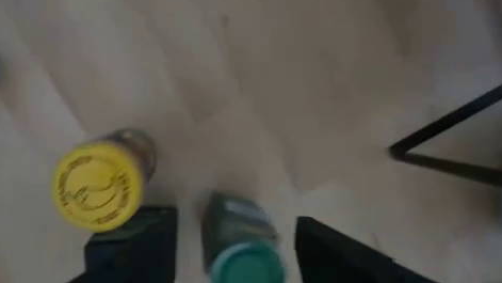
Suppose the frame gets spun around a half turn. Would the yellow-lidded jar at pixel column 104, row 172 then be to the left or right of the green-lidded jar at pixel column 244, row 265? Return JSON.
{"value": "right"}
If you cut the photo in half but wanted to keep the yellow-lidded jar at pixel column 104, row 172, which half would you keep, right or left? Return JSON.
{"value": "left"}
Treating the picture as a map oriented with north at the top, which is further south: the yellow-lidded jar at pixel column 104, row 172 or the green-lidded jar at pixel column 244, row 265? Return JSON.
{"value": "the green-lidded jar"}
